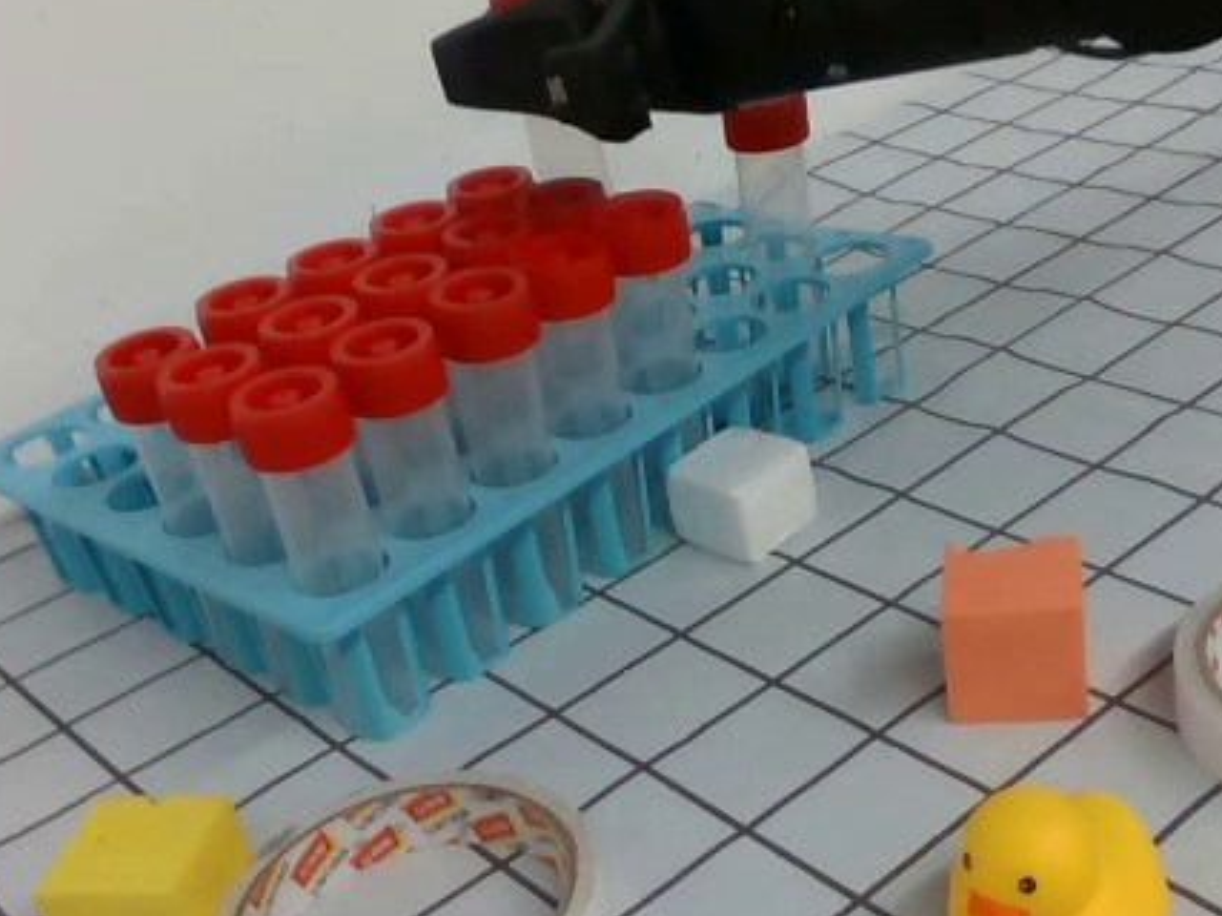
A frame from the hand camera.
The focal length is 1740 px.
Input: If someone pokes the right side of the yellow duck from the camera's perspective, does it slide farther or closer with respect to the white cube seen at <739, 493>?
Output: closer
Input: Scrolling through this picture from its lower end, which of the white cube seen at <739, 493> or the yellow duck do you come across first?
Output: the yellow duck
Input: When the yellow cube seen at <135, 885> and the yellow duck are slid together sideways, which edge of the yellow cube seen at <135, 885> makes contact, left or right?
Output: right
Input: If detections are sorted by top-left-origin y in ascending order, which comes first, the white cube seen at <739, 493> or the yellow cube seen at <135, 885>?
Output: the white cube
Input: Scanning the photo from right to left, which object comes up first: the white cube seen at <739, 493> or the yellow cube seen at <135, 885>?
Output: the white cube
